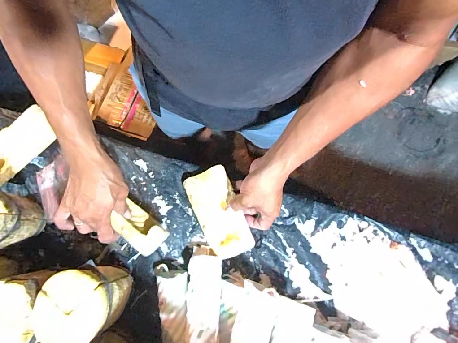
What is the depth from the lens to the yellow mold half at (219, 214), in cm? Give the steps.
Opposite edges: (201, 172), (236, 256)
Real size across the view ≈ 16.9 cm
Apparent size = √((236 − 201)² + (256 − 172)²) = 91 px
Focal length ≈ 270 px
Depth = focal length × real size ÷ apparent size = 270 × 16.9 ÷ 91 = 50.1 cm
